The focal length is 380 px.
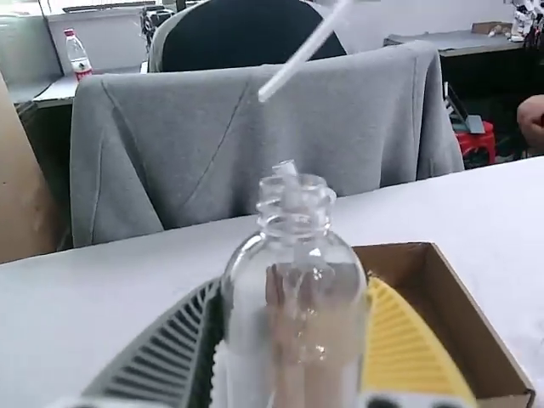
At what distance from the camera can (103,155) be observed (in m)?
0.50

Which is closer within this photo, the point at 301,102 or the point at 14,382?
the point at 14,382

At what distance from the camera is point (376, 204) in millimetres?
557

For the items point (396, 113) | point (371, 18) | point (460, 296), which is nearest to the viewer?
point (460, 296)

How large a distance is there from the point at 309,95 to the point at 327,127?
0.06 metres

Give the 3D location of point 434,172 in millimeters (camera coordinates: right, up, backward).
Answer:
(263, 54, -628)

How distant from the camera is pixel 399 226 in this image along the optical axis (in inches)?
19.76

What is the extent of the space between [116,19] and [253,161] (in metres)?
2.42

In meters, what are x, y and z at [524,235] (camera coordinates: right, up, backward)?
(0.298, -0.035, -0.456)

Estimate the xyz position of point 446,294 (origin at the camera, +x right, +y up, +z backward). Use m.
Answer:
(0.153, -0.078, -0.340)

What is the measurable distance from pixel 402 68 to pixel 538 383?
40.0cm

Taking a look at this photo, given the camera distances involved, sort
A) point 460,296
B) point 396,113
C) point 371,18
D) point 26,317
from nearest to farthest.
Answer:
point 460,296 → point 26,317 → point 396,113 → point 371,18

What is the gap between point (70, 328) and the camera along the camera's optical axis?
39.4 centimetres

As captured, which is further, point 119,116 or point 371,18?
point 371,18

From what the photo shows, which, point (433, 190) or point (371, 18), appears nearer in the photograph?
point (433, 190)

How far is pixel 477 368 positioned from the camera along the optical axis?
0.976 ft

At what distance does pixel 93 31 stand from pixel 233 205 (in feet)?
8.00

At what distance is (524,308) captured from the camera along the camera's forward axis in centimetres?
36.5

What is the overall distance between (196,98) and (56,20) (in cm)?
253.6

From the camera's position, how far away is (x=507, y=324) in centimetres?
35.2

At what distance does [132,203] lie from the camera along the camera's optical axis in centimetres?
54.0

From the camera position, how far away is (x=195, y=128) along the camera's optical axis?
0.51 meters

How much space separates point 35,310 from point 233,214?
28.1 centimetres
